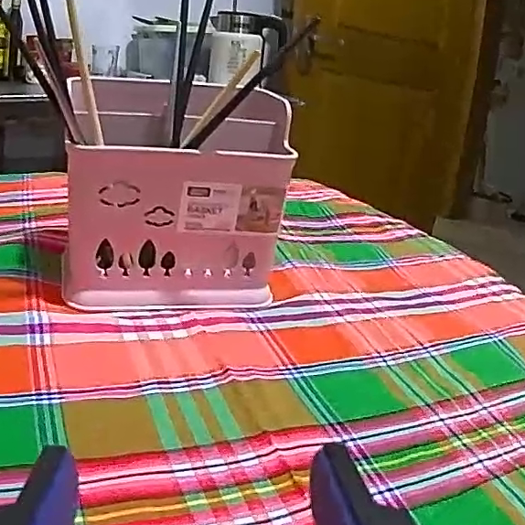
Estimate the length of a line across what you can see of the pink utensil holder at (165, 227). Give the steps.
Actual size ≈ 13.6 cm
Opposite edges: (69, 193), (283, 201)
Size in the image = √((283 - 69)² + (201 - 193)²) = 214 px
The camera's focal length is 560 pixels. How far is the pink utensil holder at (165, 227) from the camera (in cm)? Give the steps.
Distance = focal length · actual size / size in the image = 560 · 13.6 / 214 = 35.6 cm
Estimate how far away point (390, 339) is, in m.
0.359
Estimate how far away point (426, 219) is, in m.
2.114
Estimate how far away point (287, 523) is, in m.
0.219
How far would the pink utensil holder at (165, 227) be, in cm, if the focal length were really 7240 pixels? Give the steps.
Distance = focal length · actual size / size in the image = 7240 · 13.6 / 214 = 460.1 cm
